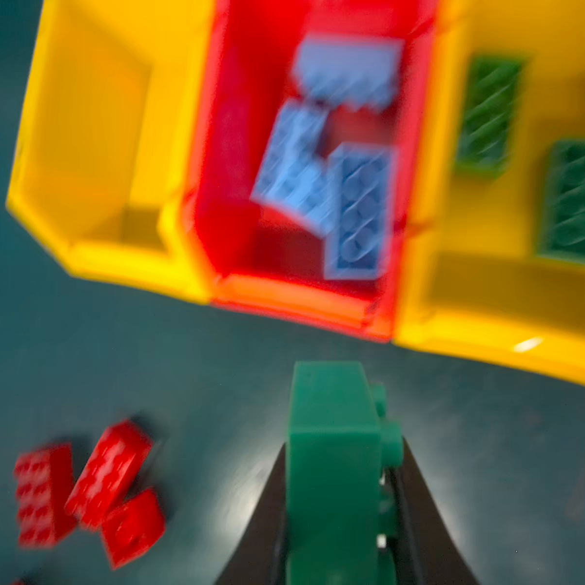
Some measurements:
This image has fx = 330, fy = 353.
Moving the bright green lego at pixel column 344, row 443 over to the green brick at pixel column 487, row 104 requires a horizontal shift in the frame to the right.
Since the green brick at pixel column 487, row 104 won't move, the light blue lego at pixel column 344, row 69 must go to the right in the image to meet it.
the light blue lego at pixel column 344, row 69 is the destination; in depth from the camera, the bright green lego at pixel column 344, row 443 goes farther
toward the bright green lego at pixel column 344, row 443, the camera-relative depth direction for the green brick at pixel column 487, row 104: closer
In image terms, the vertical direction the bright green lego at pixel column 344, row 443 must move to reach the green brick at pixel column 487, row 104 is up.
